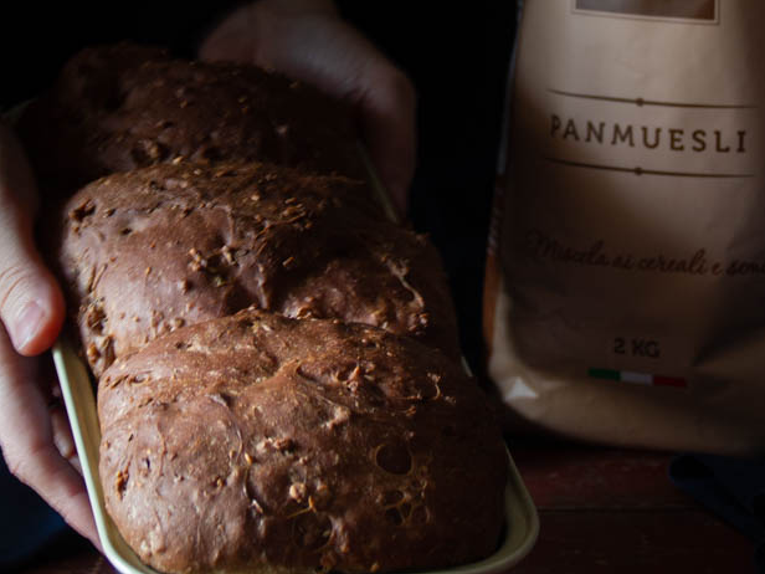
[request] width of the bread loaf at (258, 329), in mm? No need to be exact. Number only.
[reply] 115
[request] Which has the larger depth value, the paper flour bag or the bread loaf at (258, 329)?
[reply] paper flour bag
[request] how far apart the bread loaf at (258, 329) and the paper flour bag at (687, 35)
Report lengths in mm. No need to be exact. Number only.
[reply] 223
